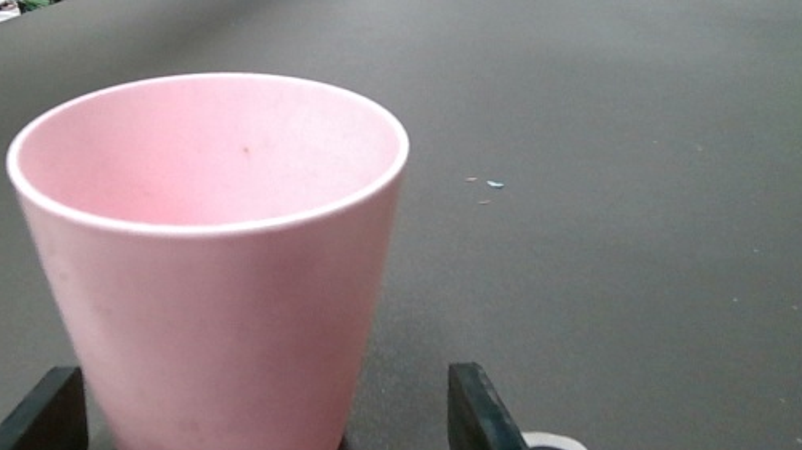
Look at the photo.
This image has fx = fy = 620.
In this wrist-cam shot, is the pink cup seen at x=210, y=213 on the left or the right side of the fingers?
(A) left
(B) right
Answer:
A
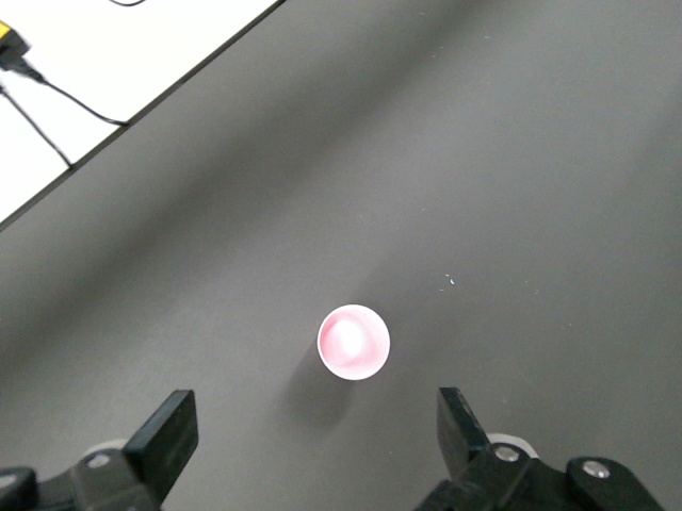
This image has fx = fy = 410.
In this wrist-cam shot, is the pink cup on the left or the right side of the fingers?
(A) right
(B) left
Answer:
A
